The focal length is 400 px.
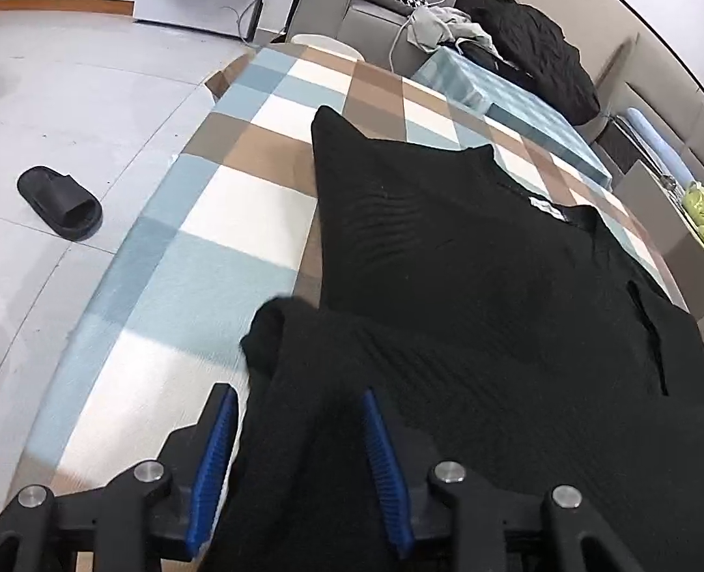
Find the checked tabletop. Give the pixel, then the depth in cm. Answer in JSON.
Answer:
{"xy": [207, 249], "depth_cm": 20.7}

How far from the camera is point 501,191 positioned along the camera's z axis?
376 millimetres

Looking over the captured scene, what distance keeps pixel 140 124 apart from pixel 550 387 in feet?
4.618

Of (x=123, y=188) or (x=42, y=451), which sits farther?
(x=123, y=188)

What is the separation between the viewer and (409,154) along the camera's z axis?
0.333 metres

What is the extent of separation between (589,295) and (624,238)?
0.362m

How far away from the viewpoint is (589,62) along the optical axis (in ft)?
9.056

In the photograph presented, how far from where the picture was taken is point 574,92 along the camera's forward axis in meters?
2.020

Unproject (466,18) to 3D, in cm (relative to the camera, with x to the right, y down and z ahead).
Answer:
(67.7, -143.7, 178.6)

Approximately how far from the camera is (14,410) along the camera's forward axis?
506mm

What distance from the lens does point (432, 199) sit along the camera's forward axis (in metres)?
0.286

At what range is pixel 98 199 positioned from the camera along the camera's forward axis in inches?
35.36

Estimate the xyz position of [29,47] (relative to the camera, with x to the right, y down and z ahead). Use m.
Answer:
(-1.604, -1.289, 1.310)

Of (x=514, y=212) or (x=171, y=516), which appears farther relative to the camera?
(x=514, y=212)

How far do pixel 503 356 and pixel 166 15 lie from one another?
2.619 m

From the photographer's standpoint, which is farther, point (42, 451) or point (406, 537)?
point (42, 451)

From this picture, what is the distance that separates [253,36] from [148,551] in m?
2.547

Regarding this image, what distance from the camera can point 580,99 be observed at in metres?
2.041
